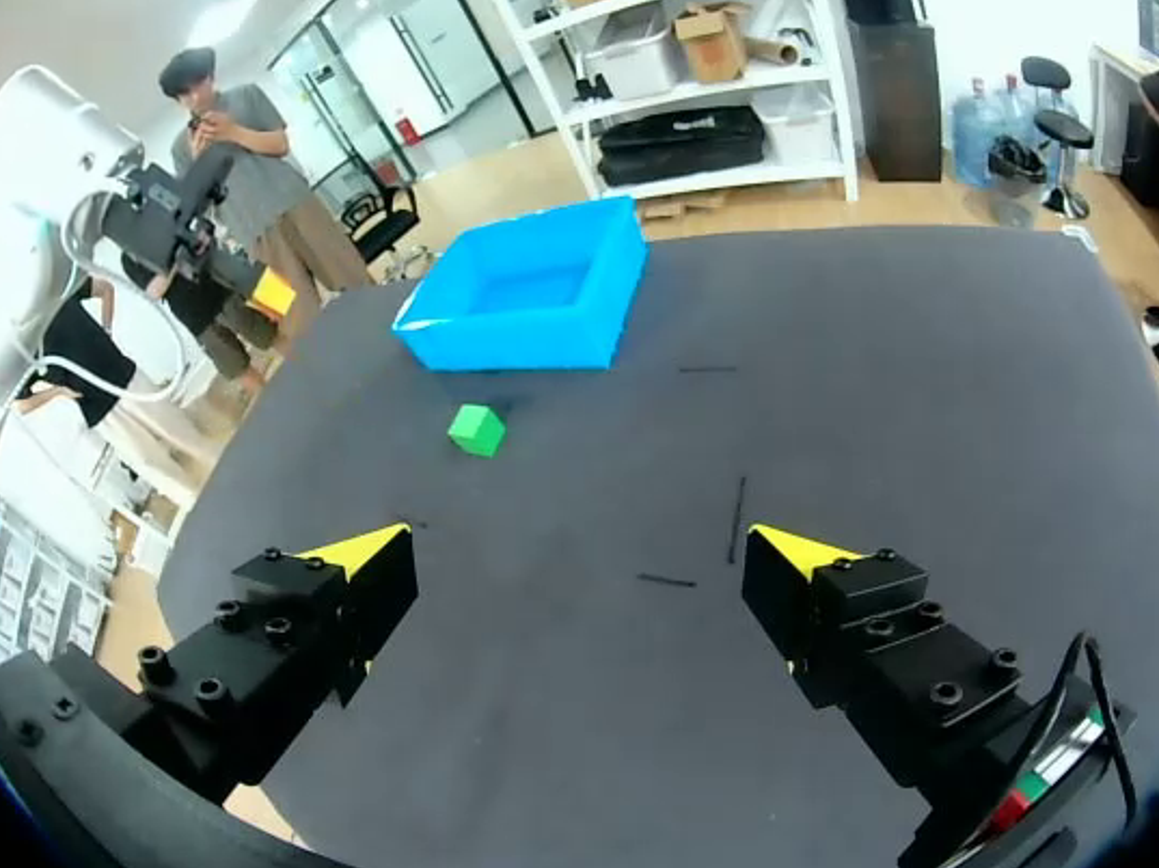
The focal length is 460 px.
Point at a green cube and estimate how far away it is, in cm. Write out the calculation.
Position in the image: (475, 430)
Edge pixels: (454, 417), (502, 441)
Size in pixels = √((502 - 454)² + (441 - 417)²) = 54 px
Actual size ≈ 4.6 cm
Depth = focal length × actual size / size in pixels = 460 × 4.6 / 54 = 39.2 cm
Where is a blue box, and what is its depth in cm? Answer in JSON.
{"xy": [523, 316], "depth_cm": 35.8}
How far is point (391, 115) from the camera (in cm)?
343.0
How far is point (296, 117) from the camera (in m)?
3.058
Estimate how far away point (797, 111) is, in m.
1.414
